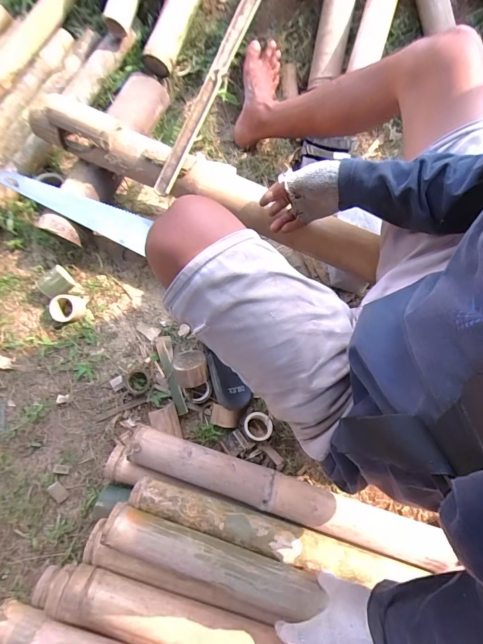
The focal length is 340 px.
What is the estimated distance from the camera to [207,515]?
61.0 cm

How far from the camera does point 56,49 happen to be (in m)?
0.919

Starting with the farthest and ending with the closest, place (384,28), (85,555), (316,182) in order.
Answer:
(384,28), (85,555), (316,182)

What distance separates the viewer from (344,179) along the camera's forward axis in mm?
496

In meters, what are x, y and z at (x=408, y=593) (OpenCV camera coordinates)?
(0.201, 0.326, 0.407)

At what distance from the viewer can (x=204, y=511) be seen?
613mm

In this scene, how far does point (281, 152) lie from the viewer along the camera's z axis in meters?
0.851

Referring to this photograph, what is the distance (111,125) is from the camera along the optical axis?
71.0 cm

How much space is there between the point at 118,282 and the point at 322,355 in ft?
1.897

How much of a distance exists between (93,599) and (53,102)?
91.4 centimetres

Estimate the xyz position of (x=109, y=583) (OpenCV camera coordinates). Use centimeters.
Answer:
(-21.5, 42.4, 55.0)

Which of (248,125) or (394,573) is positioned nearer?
(394,573)

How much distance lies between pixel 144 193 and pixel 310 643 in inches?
35.68

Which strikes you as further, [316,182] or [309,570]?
[309,570]

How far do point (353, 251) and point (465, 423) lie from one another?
508mm

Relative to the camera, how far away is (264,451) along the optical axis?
28.94 inches

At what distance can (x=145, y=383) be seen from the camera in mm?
772

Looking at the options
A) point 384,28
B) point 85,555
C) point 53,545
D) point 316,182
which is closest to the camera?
point 316,182

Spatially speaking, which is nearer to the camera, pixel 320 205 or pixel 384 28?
pixel 320 205

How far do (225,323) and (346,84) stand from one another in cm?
54.7

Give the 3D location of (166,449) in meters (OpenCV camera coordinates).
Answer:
(-0.143, 0.244, 0.649)

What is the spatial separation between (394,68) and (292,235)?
311mm

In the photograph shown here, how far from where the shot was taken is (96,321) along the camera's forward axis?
808 mm
